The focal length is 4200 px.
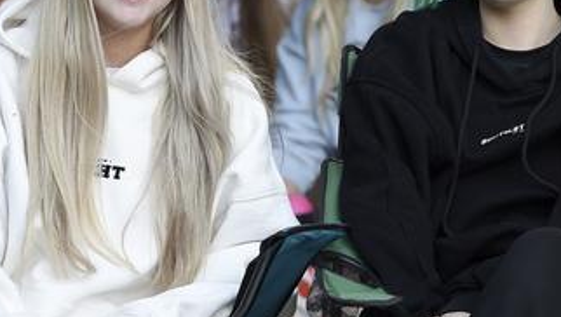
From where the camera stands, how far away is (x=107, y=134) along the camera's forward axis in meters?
8.51

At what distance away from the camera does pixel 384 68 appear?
870 cm

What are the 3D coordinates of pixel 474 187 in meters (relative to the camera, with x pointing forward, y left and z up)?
(8.59, -0.40, -0.06)

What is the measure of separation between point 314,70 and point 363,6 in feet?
1.11

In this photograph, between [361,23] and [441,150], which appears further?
[361,23]

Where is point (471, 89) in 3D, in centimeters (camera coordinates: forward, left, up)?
(866, -39, 14)

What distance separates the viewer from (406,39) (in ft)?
29.0

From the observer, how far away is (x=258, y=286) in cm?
788

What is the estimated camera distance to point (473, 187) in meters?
8.60

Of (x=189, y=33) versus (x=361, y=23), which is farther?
(x=361, y=23)

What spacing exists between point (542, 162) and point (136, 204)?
84 centimetres

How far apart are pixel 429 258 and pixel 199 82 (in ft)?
1.96

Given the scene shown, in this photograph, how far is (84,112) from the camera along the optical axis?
8422mm

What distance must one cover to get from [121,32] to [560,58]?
0.91m

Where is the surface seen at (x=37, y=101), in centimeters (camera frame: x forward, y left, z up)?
(841, 49, 11)

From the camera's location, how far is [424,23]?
887cm

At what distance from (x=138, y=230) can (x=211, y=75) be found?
384 mm

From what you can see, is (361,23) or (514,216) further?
(361,23)

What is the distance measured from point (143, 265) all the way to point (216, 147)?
291 mm

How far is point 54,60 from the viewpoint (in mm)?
8436

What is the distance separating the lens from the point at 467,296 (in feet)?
27.1
